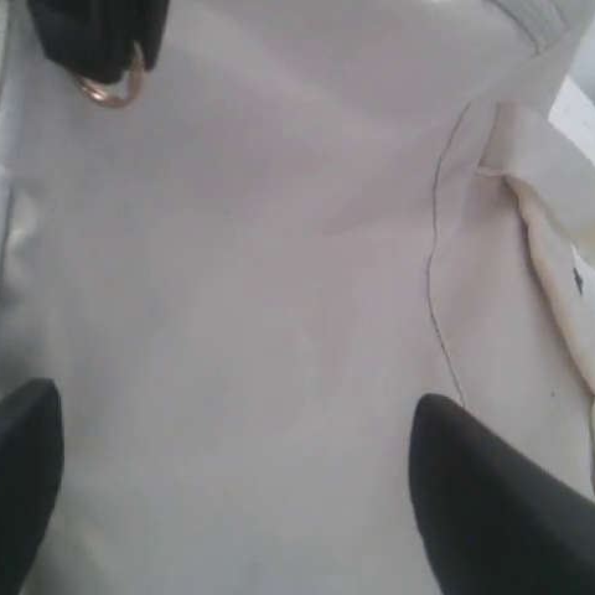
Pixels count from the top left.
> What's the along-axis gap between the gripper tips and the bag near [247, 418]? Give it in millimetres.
117
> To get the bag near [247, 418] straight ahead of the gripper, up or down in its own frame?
down
